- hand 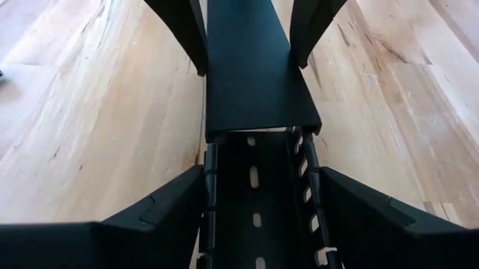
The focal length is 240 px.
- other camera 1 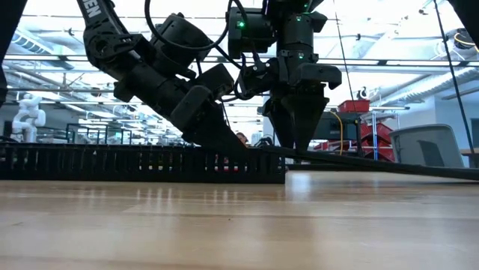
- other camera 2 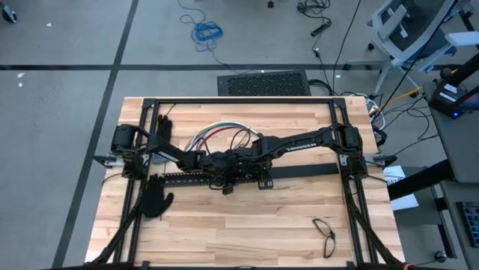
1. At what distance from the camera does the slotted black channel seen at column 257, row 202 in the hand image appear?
about 121 millimeters
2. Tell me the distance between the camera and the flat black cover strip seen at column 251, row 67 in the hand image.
about 120 millimeters
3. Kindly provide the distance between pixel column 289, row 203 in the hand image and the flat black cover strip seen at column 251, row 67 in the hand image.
about 70 millimeters
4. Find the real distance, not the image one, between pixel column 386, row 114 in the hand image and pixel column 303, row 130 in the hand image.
about 108 millimeters
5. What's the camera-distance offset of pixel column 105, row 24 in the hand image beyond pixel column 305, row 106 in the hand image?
about 113 millimeters
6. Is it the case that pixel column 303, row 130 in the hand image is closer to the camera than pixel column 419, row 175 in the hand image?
yes
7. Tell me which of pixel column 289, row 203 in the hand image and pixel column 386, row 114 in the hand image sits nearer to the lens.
pixel column 289, row 203 in the hand image
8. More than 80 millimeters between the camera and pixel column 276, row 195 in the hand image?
yes
